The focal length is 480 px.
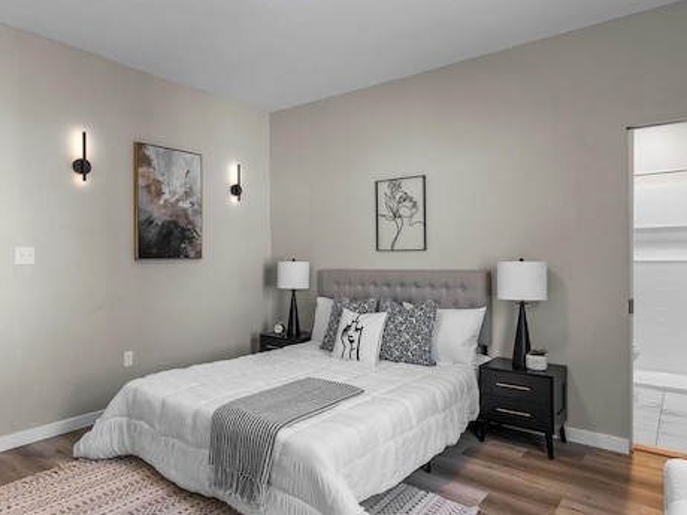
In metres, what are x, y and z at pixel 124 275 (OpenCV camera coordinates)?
(-1.77, 0.14, 3.74)

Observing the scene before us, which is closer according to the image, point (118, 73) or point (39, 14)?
point (39, 14)

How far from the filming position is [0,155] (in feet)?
9.91

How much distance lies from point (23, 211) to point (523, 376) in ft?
11.6

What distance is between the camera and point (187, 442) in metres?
2.44

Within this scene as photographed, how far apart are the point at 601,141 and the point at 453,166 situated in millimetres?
1033

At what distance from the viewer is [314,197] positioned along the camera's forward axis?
4.75 meters

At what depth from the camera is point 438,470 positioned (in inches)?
115

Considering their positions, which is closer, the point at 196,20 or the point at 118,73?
the point at 196,20

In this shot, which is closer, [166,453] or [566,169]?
[166,453]

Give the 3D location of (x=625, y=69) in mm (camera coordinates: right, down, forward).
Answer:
(1830, -1233, 3248)

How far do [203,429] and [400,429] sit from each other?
0.99 m

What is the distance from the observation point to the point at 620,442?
3.27 metres

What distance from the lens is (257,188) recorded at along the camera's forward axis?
4962mm

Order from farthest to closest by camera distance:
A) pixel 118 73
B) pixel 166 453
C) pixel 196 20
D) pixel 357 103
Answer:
pixel 357 103
pixel 118 73
pixel 196 20
pixel 166 453

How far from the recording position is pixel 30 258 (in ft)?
10.4

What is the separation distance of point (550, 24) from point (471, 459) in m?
2.91

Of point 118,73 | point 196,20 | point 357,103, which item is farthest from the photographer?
point 357,103

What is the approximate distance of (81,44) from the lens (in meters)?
3.33

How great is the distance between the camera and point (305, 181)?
482cm

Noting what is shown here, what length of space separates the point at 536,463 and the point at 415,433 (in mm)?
1009

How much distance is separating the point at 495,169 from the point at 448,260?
0.79 metres

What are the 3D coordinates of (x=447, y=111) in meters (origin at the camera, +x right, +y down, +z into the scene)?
(0.84, -1.20, 3.95)
